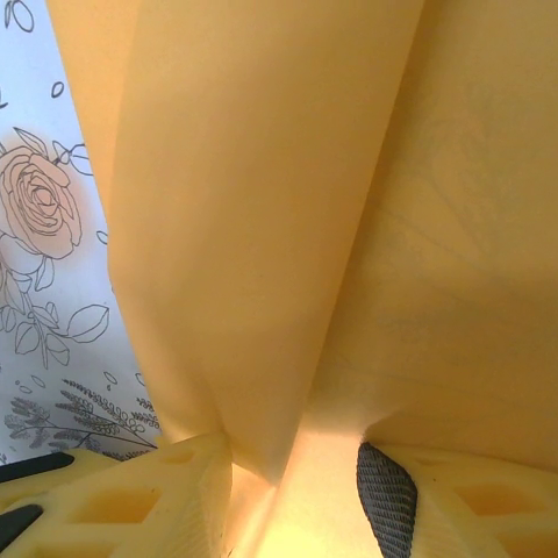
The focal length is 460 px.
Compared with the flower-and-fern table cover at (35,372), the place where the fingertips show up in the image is lower.
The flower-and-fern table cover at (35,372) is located 9.1 cm from the end effector's fingertips.
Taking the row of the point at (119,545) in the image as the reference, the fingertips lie above it.
